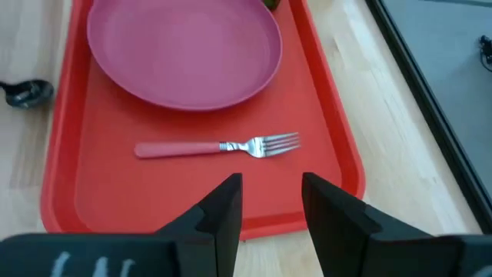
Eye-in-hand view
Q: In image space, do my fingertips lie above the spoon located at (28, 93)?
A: No.
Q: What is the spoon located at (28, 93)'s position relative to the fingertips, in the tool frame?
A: Should be 0.250 m to the left, 0.008 m up and 0.171 m forward.
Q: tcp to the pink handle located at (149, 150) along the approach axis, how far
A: Roughly 0.163 m.
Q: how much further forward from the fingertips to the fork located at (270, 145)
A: Close to 0.195 m.
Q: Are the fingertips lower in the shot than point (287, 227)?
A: No.
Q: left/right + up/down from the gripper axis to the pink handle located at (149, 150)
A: In the gripper's frame, pointing the fingers straight at the pink handle located at (149, 150) calls for a shift of 0.123 m to the left and 0.056 m down.
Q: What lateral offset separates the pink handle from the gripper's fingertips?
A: Looks like 0.123 m to the left.
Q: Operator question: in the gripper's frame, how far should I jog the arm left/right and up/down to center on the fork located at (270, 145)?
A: The sideways and vertical offset from the gripper's axis to the fork located at (270, 145) is 0.019 m to the right and 0.063 m down.
